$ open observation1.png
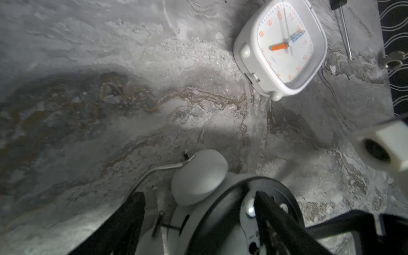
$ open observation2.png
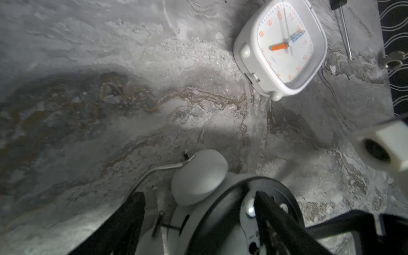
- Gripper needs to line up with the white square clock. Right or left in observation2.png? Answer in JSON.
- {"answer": "right"}
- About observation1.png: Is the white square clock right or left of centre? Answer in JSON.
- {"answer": "right"}
